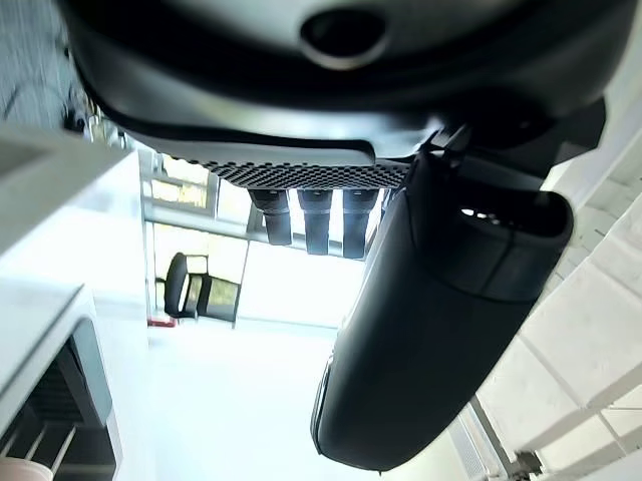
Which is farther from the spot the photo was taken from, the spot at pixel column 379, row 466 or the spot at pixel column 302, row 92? the spot at pixel column 379, row 466
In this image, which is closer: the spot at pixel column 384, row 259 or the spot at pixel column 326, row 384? the spot at pixel column 384, row 259
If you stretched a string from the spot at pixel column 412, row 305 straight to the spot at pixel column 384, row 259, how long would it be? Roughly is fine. roughly 1 cm
